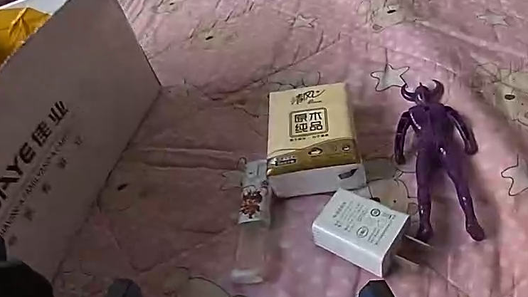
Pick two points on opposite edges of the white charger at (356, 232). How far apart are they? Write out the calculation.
Actual span: about 3.3 cm
Edges: (344, 259), (372, 200)
Span in the image = sqrt((372 - 344)^2 + (259 - 200)^2) = 65 px
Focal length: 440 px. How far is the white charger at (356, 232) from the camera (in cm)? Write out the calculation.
Depth = focal length * actual span / span in the image = 440 * 3.3 / 65 = 22.3 cm
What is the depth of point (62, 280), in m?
0.268
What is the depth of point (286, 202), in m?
0.256
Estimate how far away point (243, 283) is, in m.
0.229
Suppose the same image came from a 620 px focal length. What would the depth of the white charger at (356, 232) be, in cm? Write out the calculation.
Depth = focal length * actual span / span in the image = 620 * 3.3 / 65 = 31.5 cm
